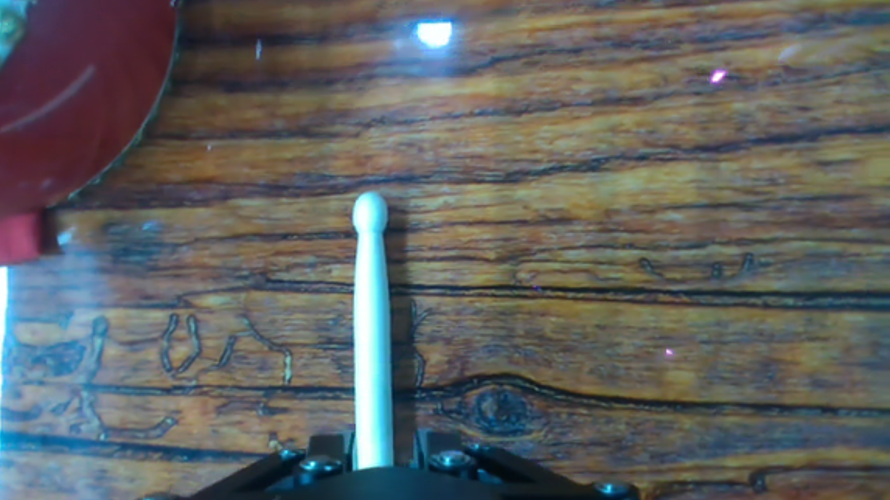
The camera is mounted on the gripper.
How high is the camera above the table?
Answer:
Roughly 29.6 cm
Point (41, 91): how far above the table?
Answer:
Roughly 8.3 cm
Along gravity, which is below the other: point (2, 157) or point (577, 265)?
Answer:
Point (577, 265)
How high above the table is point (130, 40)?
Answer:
Roughly 5.8 cm
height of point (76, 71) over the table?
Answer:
Roughly 7.6 cm
